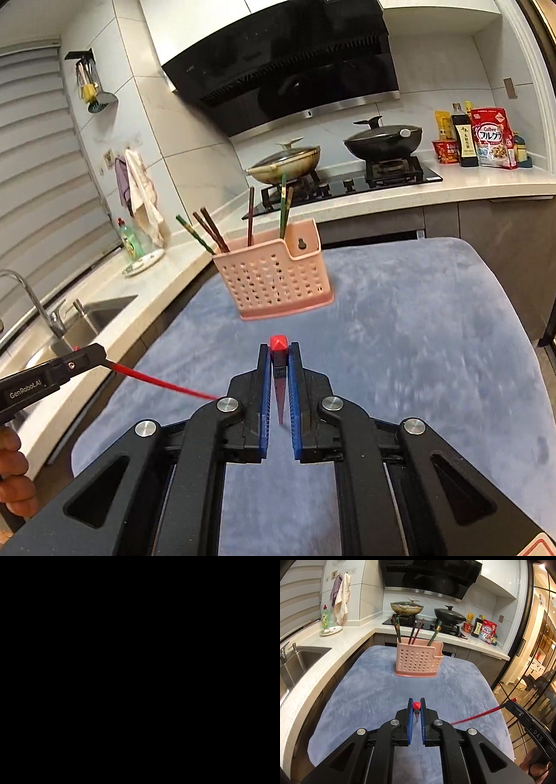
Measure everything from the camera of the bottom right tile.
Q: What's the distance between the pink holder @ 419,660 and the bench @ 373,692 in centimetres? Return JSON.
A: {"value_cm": 20.6}
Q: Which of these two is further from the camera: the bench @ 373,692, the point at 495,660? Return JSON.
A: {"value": "point at 495,660"}
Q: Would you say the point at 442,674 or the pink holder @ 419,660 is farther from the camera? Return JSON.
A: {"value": "point at 442,674"}
